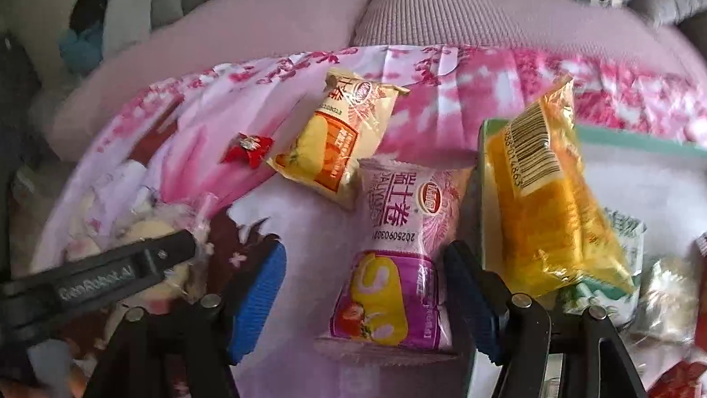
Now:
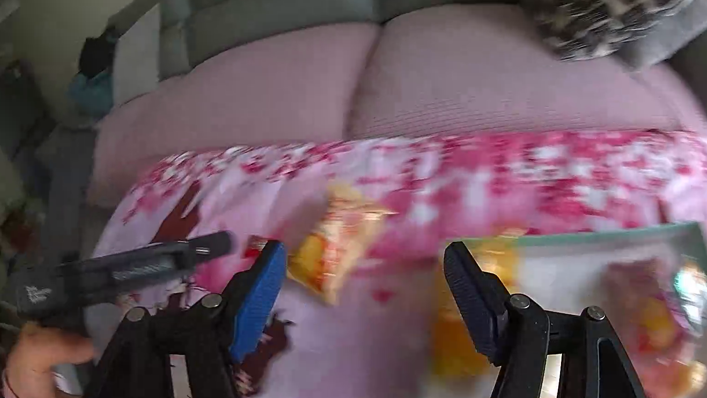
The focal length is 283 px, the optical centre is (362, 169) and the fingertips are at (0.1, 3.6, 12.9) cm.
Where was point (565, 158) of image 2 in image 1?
[592, 74]
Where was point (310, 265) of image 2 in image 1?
[311, 154]
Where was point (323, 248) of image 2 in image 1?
[329, 131]
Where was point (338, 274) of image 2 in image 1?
[348, 160]
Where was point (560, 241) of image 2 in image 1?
[605, 139]
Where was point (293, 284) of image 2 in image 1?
[284, 185]
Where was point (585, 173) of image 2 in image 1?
[614, 89]
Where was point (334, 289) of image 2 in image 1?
[341, 181]
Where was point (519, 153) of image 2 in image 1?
[544, 62]
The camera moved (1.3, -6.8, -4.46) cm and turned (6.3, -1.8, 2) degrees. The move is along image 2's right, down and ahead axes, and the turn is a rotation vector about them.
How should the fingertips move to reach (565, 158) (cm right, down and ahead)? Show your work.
Match in image 1: (592, 74)
Lens distortion: too large to triangulate
Depth ≈ 25.0 cm
Right of the camera ≈ 22.1 cm
Down from the camera ≈ -1.2 cm
From the fingertips = (right, down, depth) - fingertips = (22.1, -1.2, 25.0) - (0.1, 3.6, 12.9) = (22.0, -4.8, 12.1) cm
Between the fingers? no
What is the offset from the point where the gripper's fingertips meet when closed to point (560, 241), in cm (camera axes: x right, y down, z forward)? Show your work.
Match in image 1: (605, 139)
Lens distortion: too large to triangulate
Depth ≈ 17.7 cm
Right of the camera ≈ 15.5 cm
Down from the camera ≈ 5.6 cm
From the fingertips = (right, down, depth) - fingertips = (15.5, 5.6, 17.7) - (0.1, 3.6, 12.9) = (15.4, 2.0, 4.8) cm
Between the fingers? no
